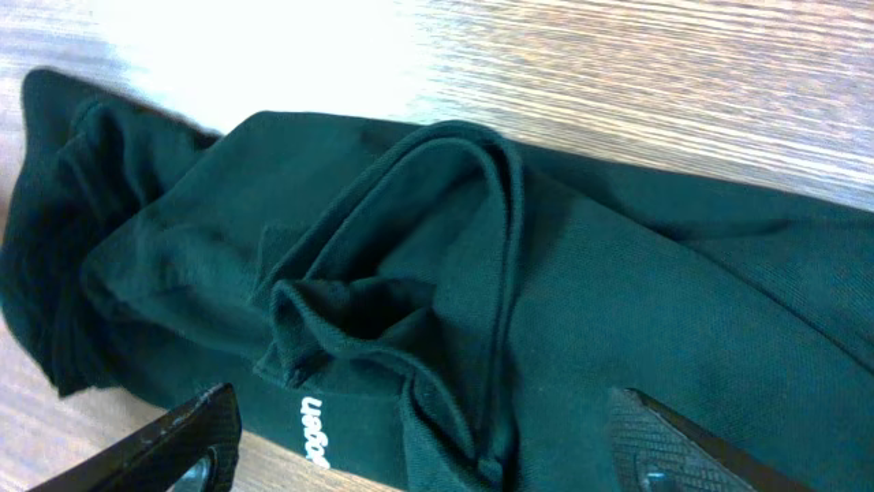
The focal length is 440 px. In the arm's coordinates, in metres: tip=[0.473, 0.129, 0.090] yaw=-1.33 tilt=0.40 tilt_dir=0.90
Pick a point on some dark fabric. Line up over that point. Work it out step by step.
Dark fabric: at (441, 278)
Spot straight below the gripper: (479, 322)
Offset right in the picture ≈ -0.015 m
Offset up in the picture ≈ 0.015 m
Picture right, in the arm's axes = (cos(yaw), sin(yaw)) = (cos(-1.33), sin(-1.33)) = (0.238, -0.971)
Picture up, in the arm's axes = (-sin(yaw), cos(yaw)) = (0.971, 0.238)
Move = offset right × picture right + offset up × picture up = -0.015 × (0.238, -0.971) + 0.015 × (0.971, 0.238) = (0.011, 0.018) m
New position = tip + move = (0.473, 0.129) + (0.011, 0.018) = (0.484, 0.147) m
Distance to move = √(0.011² + 0.018²) = 0.021 m
Lined up to begin with (within 0.02 m)? 0.021 ≥ 0.02, so no
